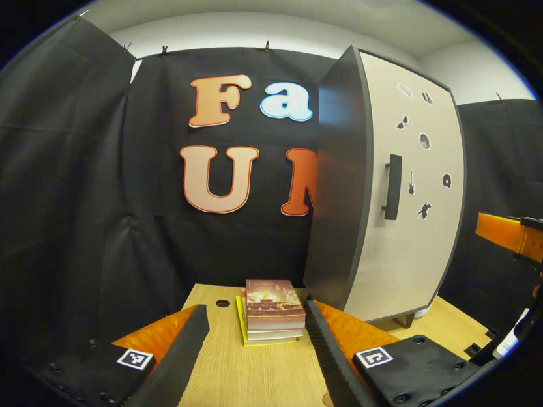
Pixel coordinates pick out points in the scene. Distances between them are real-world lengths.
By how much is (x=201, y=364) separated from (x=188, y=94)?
1.169 metres

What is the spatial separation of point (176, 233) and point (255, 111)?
716 mm

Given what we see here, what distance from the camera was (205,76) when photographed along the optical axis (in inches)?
31.52

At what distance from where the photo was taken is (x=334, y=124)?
56.7 centimetres

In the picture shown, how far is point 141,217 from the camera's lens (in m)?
0.791

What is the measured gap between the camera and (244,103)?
2.748 feet

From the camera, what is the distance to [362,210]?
16.01 inches

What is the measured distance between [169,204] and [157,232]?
16.6 centimetres

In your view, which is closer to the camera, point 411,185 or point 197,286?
point 411,185

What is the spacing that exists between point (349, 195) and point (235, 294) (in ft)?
2.157

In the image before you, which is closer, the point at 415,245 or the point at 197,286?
the point at 415,245

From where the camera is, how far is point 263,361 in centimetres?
42.2

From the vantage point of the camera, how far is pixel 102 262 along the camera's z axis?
587 mm

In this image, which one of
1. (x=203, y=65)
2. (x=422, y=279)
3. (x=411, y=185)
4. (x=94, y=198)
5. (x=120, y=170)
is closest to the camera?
(x=411, y=185)

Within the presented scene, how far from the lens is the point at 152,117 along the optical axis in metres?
0.761

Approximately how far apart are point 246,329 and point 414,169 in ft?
2.119

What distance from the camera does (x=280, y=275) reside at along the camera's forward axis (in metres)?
0.903

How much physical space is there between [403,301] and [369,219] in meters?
0.343

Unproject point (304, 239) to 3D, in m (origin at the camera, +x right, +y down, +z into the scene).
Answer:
(0.148, 0.181, 0.896)

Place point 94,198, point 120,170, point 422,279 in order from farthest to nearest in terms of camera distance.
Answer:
point 120,170 → point 94,198 → point 422,279

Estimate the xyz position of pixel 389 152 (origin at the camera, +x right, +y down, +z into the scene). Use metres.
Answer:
(0.259, -0.129, 0.391)

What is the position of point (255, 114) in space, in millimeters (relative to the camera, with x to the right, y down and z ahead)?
(-65, -451, 847)

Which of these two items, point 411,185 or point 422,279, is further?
point 422,279
